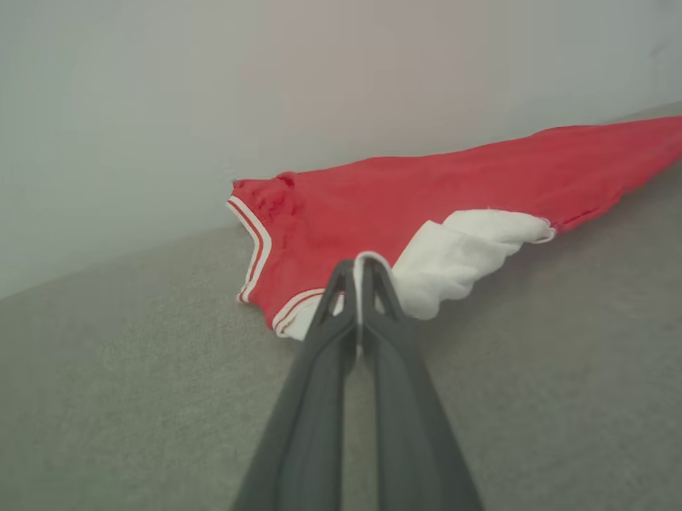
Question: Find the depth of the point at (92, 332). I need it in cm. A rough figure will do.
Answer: The depth is 27 cm.

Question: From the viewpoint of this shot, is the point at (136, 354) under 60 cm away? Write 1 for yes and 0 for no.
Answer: 1

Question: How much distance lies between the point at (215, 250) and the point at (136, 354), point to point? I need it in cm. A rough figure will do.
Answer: They're about 11 cm apart.

